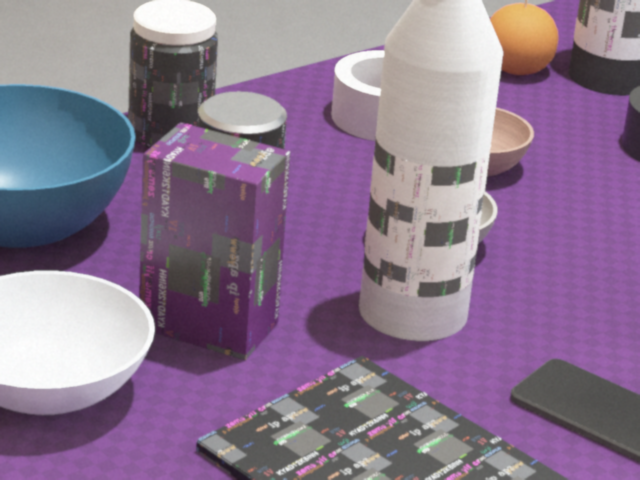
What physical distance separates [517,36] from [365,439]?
0.670 metres

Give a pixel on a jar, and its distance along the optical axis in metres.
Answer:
(170,67), 1.635 metres

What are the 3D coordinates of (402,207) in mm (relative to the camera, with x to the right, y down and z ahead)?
(63, -25, 1382)

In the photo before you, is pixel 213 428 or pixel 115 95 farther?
pixel 115 95

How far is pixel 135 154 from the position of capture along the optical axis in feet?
5.495

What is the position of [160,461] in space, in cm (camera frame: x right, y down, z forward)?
(-11.2, 15.5, 127.5)

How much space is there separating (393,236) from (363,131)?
1.153ft

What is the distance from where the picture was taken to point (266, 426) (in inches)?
51.34

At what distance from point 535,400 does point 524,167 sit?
39.8 centimetres

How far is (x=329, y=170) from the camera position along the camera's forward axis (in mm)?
1675

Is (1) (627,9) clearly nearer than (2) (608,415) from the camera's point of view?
No

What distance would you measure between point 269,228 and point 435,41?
0.188m

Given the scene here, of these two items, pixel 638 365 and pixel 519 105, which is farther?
pixel 519 105

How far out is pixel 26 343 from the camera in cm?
137.6

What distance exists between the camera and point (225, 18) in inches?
165.54

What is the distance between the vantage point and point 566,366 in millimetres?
1403

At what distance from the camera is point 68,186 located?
144.1cm

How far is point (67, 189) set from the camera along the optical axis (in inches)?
56.77
